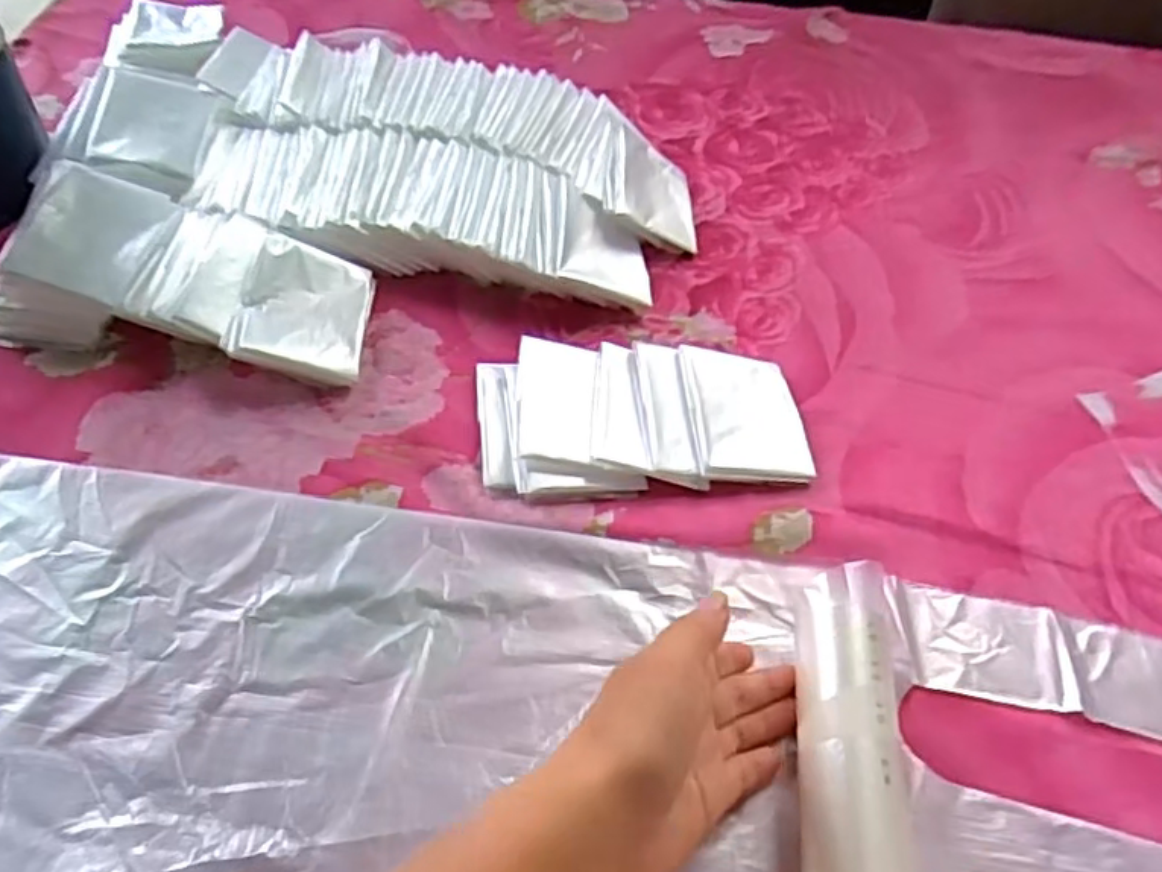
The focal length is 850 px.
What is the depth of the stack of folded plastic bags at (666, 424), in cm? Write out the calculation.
Edge pixels: (477, 416), (801, 416)
True size ≈ 17.4 cm
Size in pixels = 801 - 477 = 324 px
Distance = focal length * true size / size in pixels = 850 * 17.4 / 324 = 45.6 cm
